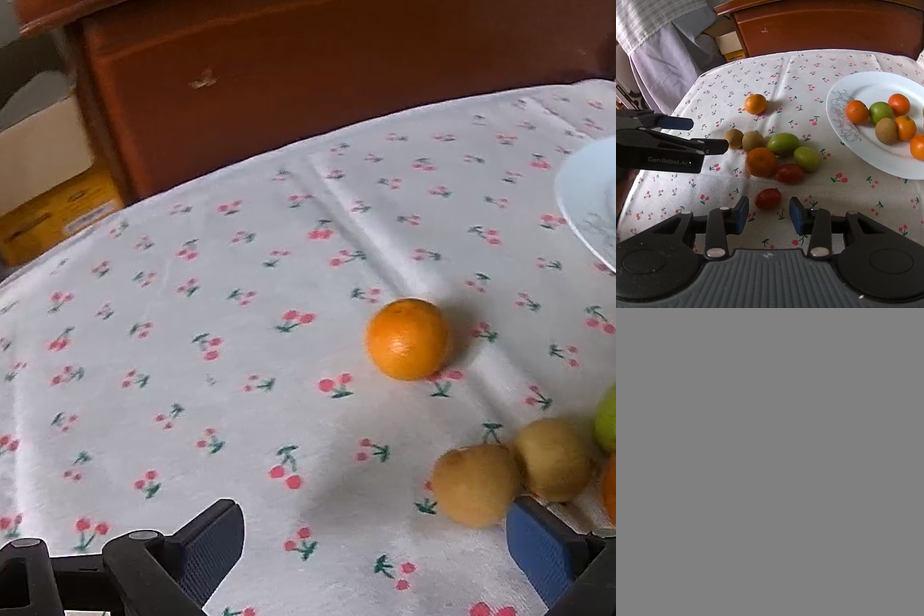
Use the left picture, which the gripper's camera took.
Side to side, the width of the lone orange seen at (x=410, y=339) is about 3.5 centimetres.
The photo places the lone orange seen at (x=410, y=339) at a depth of 20.3 centimetres.
Of the cherry-print cloth seen at (x=203, y=341) and the brown wooden cabinet seen at (x=349, y=37), the camera is closer to the cherry-print cloth.
